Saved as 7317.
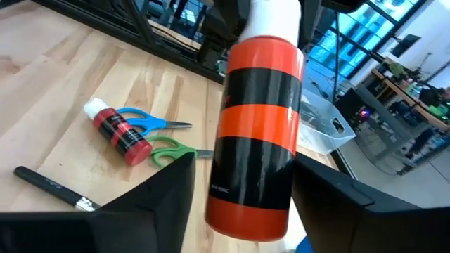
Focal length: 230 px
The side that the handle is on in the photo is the left.
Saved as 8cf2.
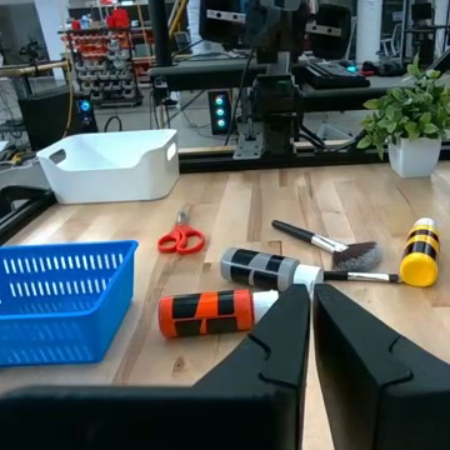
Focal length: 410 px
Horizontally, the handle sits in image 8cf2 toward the right.
